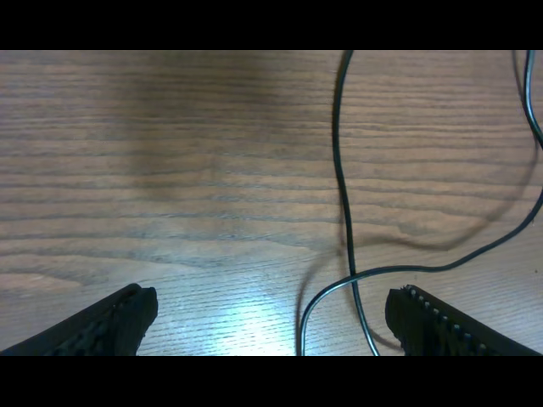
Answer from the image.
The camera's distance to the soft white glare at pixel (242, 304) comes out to 205 mm.
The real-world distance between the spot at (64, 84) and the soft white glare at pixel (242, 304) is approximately 187 mm.
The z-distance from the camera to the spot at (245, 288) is 205 mm.
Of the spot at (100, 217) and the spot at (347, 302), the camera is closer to the spot at (100, 217).
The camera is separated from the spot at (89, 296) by 182 mm.
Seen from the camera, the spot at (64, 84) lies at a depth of 171 mm.
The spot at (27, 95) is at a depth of 167 mm.
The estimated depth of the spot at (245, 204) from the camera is 200 mm.
